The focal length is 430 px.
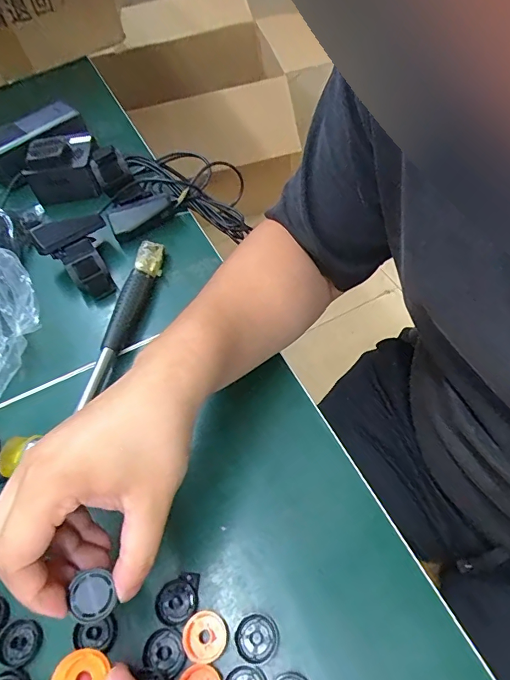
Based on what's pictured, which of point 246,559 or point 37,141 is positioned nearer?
point 246,559

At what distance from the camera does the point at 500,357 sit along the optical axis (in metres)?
0.274

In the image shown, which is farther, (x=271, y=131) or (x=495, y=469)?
(x=271, y=131)

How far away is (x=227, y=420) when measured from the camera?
0.336 metres

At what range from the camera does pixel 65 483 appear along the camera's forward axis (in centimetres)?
20.6

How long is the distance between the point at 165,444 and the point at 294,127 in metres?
1.251

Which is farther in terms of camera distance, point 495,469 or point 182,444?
point 495,469

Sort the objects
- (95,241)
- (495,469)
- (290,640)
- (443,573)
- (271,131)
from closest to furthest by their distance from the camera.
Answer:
1. (290,640)
2. (495,469)
3. (443,573)
4. (95,241)
5. (271,131)

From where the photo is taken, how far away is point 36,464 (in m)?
0.208

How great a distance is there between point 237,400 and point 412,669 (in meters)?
0.199

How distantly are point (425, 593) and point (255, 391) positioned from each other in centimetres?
17.4

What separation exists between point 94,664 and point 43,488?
9.5 centimetres

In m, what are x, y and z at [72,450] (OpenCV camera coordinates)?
(-0.090, 0.054, 0.214)

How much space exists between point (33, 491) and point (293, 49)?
1561mm

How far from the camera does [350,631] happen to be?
26.3 cm

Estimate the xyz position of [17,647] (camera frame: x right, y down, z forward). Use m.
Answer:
(-0.147, 0.191, 0.270)

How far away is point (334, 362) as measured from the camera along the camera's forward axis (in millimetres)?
591

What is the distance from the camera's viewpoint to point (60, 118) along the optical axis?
1.787 feet

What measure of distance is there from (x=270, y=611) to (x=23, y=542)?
157mm

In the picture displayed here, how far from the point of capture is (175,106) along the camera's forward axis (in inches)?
39.29

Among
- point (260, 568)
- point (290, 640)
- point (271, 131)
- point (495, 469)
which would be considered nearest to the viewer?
point (290, 640)

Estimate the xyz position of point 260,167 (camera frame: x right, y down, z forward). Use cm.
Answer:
(1.7, -51.3, 129.2)

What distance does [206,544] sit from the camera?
0.298 metres
